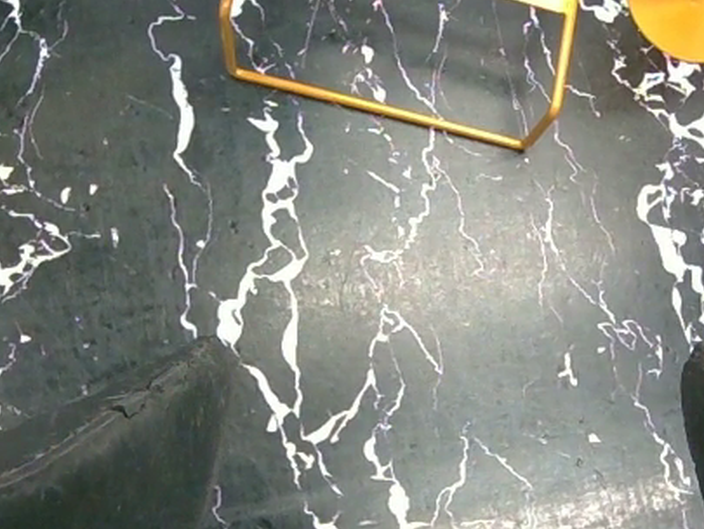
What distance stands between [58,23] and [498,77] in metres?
0.21

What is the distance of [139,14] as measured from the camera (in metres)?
0.38

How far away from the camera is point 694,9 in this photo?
0.39 m

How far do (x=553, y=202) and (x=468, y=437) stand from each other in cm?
12.3

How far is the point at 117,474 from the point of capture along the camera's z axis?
10.7cm

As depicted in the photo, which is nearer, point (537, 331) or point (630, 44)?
point (537, 331)

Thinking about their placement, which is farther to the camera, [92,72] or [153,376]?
[92,72]

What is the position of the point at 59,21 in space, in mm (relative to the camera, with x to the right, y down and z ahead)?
(-133, -113, 372)

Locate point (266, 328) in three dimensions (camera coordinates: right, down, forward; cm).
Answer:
(-3.7, 2.9, 35.1)

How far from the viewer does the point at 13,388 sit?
34.1 centimetres

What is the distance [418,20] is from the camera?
0.38 meters

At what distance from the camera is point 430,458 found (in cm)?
34.3

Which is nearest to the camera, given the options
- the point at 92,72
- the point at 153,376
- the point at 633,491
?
the point at 153,376

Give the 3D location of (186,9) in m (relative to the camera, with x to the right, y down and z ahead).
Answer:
(-0.077, -0.122, 0.377)

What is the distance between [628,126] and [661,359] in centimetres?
12.2

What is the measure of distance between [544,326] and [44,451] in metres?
0.29

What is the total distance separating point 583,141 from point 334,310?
15.4cm

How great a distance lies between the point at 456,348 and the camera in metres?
0.35

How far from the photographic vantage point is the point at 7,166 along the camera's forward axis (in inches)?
14.10

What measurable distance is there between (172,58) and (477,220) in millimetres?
164

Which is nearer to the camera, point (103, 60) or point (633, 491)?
point (633, 491)

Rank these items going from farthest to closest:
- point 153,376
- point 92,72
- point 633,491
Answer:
1. point 92,72
2. point 633,491
3. point 153,376

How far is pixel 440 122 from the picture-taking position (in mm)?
369
